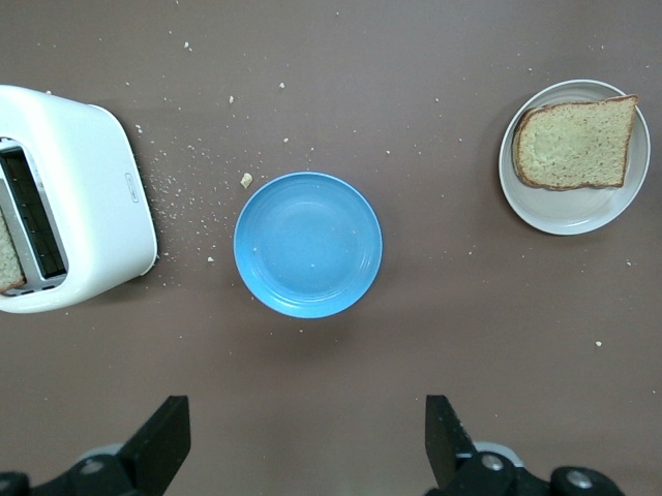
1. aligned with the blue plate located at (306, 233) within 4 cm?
No
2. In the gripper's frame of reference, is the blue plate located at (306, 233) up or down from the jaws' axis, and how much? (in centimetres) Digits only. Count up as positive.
+5.5
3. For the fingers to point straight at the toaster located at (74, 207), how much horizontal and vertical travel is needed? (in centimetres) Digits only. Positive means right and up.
(-24.9, +8.7)
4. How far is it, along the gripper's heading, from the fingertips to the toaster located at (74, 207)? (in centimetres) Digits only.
24.0
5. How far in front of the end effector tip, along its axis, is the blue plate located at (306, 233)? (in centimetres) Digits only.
39.3
